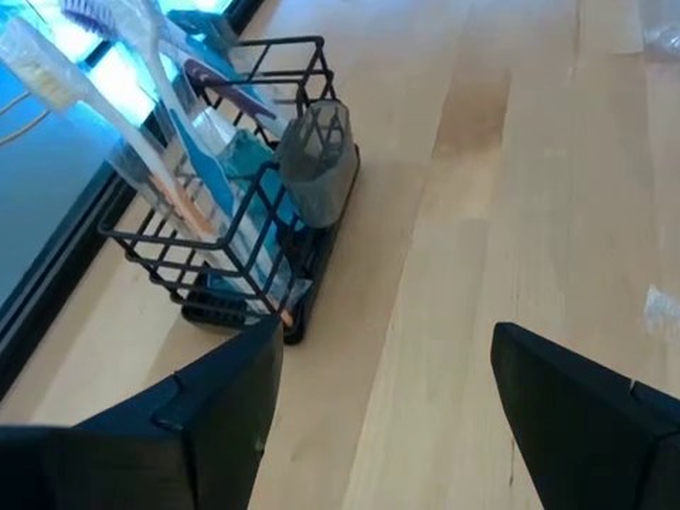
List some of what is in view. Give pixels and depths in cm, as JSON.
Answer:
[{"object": "caddy", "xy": [248, 213], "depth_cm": 21.6}]

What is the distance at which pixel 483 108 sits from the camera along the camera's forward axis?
0.349 m

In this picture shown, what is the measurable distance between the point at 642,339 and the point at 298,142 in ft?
0.660

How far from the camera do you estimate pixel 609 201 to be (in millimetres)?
277

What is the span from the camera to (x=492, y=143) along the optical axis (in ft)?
1.069

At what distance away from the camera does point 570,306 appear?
246 millimetres

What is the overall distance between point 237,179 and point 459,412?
15.9cm

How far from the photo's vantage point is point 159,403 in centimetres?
6.5

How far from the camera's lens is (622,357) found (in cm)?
22.5

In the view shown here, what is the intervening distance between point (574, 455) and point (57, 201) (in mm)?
2133

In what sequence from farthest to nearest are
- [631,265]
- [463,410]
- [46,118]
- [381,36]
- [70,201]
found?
[46,118]
[70,201]
[381,36]
[631,265]
[463,410]

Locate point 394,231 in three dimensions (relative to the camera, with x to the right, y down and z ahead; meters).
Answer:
(0.036, -0.015, 0.303)

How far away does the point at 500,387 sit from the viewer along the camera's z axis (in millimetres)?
100

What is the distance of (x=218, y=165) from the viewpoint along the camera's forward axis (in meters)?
0.208

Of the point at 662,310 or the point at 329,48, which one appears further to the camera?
the point at 329,48

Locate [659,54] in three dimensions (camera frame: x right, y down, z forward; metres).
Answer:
(0.238, -0.149, 0.337)

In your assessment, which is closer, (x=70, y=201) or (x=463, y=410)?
(x=463, y=410)

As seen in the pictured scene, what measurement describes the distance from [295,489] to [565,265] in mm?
191
